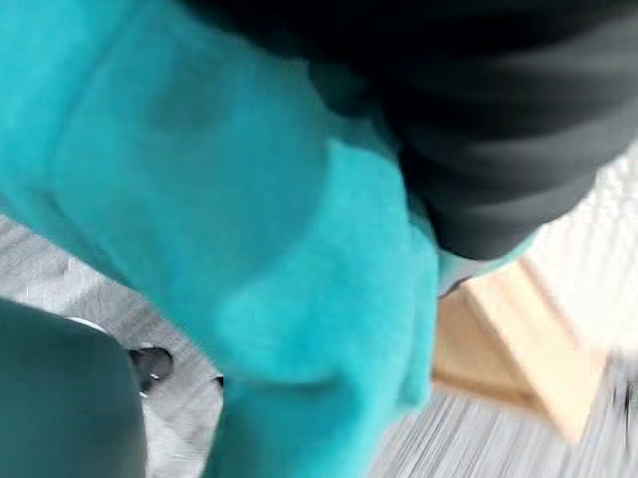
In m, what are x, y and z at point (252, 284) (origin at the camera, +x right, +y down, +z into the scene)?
(-0.016, 0.008, 0.066)

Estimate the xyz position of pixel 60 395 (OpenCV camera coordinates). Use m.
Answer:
(-0.135, 0.074, 0.151)

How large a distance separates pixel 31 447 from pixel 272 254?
16.2 cm

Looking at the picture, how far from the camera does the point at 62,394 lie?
0.505ft

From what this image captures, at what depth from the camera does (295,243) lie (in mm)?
65

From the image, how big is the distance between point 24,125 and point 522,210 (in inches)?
4.61

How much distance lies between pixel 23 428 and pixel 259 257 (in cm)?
15.7

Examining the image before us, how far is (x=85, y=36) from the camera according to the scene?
2.56 inches

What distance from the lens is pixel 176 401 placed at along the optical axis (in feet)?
2.045

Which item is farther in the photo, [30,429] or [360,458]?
[30,429]

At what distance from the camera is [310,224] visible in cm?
6.4

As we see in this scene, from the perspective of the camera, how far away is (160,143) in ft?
0.220

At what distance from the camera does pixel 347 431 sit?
6.7cm

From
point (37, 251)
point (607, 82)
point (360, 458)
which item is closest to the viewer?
point (607, 82)

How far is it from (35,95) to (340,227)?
76mm

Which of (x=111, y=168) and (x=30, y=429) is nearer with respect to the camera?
(x=111, y=168)

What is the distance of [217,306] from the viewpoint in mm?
66
